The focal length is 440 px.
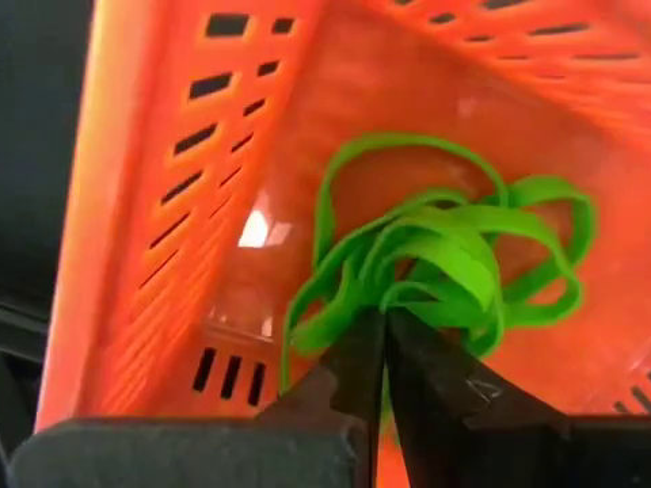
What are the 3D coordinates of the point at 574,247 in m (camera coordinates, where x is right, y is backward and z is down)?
(0.066, -0.113, 0.001)

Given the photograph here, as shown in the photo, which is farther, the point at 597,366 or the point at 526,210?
the point at 597,366

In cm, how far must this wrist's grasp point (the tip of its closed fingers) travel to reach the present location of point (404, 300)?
0.8

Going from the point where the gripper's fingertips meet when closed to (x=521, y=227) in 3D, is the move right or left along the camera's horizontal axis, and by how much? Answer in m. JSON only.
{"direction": "right", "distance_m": 0.032}

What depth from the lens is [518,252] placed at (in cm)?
11.6

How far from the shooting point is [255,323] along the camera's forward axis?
133mm

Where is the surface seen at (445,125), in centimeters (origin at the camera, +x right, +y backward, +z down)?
(2.8, -10.2, -2.8)

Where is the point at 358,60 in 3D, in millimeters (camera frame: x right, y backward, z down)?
(7, -96, -40)

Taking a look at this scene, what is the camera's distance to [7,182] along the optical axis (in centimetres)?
11.7

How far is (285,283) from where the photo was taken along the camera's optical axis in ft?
0.413

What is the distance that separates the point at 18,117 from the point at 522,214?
12.2 centimetres

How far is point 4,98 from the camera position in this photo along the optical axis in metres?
0.104

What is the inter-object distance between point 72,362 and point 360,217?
0.072 m

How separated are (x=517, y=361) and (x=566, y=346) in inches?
0.62

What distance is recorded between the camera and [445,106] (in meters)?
0.100

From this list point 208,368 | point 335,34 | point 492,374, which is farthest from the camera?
point 208,368

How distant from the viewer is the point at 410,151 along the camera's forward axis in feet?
0.344

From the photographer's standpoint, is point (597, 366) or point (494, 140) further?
point (597, 366)

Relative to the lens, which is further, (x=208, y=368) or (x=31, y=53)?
(x=208, y=368)

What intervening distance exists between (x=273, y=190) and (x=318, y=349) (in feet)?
0.136

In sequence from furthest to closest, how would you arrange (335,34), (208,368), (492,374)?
(208,368) → (335,34) → (492,374)

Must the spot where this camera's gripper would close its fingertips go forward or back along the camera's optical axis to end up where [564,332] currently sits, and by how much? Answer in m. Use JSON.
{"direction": "forward", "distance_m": 0.023}

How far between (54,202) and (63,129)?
2.2cm

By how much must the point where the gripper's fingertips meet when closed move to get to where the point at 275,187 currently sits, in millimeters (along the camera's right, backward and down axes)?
(-27, -3, -34)

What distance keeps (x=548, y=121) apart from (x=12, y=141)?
130 millimetres

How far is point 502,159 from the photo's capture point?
10.6 cm

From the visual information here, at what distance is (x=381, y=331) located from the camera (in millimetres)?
89
